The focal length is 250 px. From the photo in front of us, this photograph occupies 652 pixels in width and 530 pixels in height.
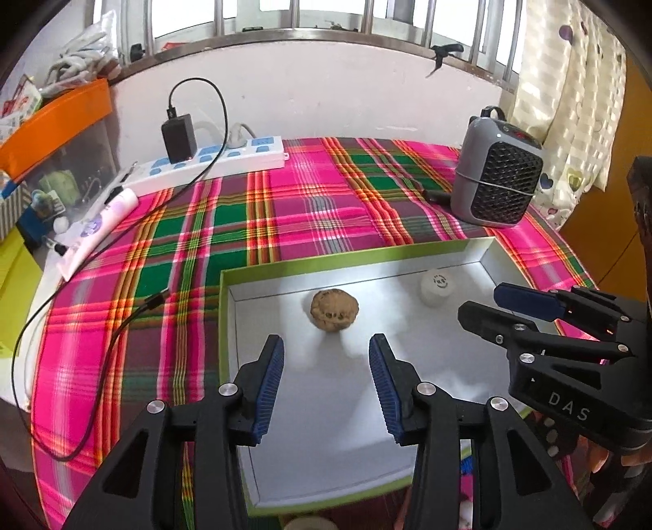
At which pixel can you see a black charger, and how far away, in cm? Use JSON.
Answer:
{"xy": [177, 139], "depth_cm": 26.4}

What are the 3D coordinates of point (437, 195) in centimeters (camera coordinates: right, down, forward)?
(14.3, -10.5, 28.7)

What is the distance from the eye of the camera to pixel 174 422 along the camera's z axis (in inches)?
2.40

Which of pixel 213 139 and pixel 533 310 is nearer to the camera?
pixel 533 310

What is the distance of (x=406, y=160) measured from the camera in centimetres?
37.5

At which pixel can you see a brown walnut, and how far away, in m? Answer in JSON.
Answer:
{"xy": [333, 310], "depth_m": 0.157}

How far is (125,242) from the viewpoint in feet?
0.721

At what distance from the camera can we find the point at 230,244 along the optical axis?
222 millimetres

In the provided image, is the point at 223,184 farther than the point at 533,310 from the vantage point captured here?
Yes

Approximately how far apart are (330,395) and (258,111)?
0.481 m

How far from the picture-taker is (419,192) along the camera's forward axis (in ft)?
1.005

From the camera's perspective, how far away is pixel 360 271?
18.9 centimetres

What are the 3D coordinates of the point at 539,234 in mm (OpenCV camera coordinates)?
(332, -65, 280)

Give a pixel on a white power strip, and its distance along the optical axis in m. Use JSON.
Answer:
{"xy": [234, 164], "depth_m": 0.301}

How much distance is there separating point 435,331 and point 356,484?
0.401 ft

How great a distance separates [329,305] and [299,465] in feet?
0.333

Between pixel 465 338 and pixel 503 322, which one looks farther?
pixel 465 338

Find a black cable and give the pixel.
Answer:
(104,371)

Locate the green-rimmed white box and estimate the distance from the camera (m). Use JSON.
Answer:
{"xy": [351, 257], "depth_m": 0.176}

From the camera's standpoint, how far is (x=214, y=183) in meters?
0.295

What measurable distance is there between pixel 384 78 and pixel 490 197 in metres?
0.352

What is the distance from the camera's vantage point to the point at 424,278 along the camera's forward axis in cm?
18.3
